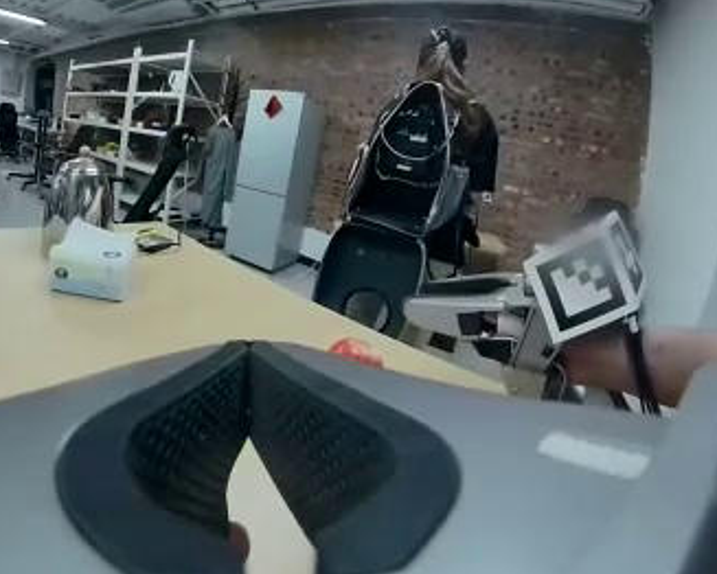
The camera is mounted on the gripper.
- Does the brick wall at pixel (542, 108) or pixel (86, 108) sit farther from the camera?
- Pixel (86, 108), I'd say.
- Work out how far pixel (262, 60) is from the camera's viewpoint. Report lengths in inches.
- About 108.2 inches.
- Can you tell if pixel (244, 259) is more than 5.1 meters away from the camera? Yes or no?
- No
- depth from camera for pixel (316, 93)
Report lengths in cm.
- About 272.9 centimeters from the camera.
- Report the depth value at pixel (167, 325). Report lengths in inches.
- Close to 18.3 inches.
